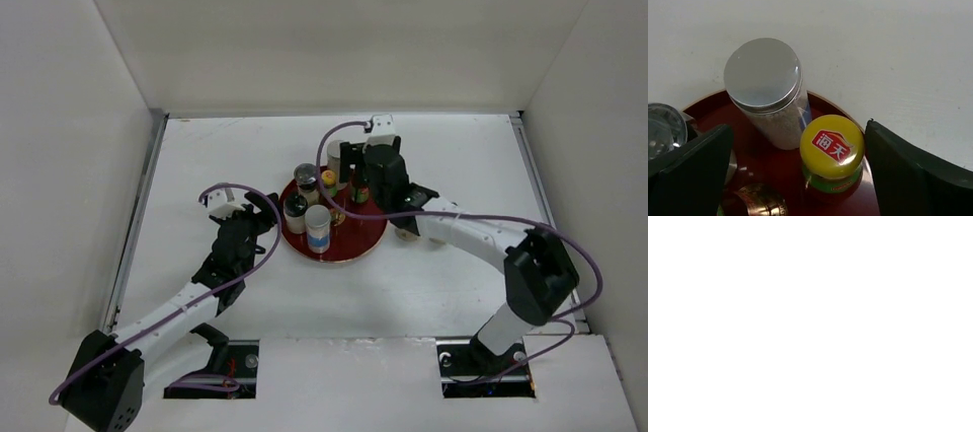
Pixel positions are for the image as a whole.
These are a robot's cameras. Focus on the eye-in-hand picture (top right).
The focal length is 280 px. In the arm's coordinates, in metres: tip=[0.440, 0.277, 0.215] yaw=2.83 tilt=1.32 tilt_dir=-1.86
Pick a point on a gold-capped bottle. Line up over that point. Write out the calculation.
Gold-capped bottle: pixel (757, 214)
Where the gripper would land: (798, 129)
Error right in the image ~ -0.052 m
Error up in the image ~ -0.037 m
Image right, in the arm's axes = (cos(yaw), sin(yaw)) = (cos(2.83), sin(2.83)) = (-0.952, 0.307)
Image up, in the arm's axes = (-sin(yaw), cos(yaw)) = (-0.307, -0.952)
Move = error right * image right + error up * image up = -0.052 * (-0.952, 0.307) + (-0.037) * (-0.307, -0.952) = (0.061, 0.019) m
New position = tip + move = (0.440, 0.277) + (0.061, 0.019) = (0.501, 0.296) m
Distance to move = sqrt(0.061**2 + 0.019**2) = 0.064 m
Lined up before moving (within 0.02 m)? 0.064 >= 0.02, so no
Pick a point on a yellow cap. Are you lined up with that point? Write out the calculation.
Yellow cap: pixel (832, 148)
Where the gripper would land: (798, 129)
Error right in the image ~ 0.019 m
Error up in the image ~ -0.012 m
Image right, in the arm's axes = (cos(yaw), sin(yaw)) = (cos(2.83), sin(2.83)) = (-0.952, 0.307)
Image up, in the arm's axes = (-sin(yaw), cos(yaw)) = (-0.307, -0.952)
Move = error right * image right + error up * image up = 0.019 * (-0.952, 0.307) + (-0.012) * (-0.307, -0.952) = (-0.014, 0.017) m
New position = tip + move = (0.440, 0.277) + (-0.014, 0.017) = (0.426, 0.294) m
Distance to move = sqrt((-0.014)**2 + 0.017**2) = 0.022 m
Lined up (within 0.02 m)? 0.022 >= 0.02, so no
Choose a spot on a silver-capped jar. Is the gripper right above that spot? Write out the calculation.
Silver-capped jar: pixel (764, 73)
Where the gripper would land: (798, 129)
Error right in the image ~ -0.028 m
Error up in the image ~ 0.055 m
Image right, in the arm's axes = (cos(yaw), sin(yaw)) = (cos(2.83), sin(2.83)) = (-0.952, 0.307)
Image up, in the arm's axes = (-sin(yaw), cos(yaw)) = (-0.307, -0.952)
Move = error right * image right + error up * image up = -0.028 * (-0.952, 0.307) + 0.055 * (-0.307, -0.952) = (0.010, -0.061) m
New position = tip + move = (0.440, 0.277) + (0.010, -0.061) = (0.450, 0.216) m
Distance to move = sqrt(0.010**2 + (-0.061)**2) = 0.062 m
Lined up (within 0.02 m)? 0.062 >= 0.02, so no
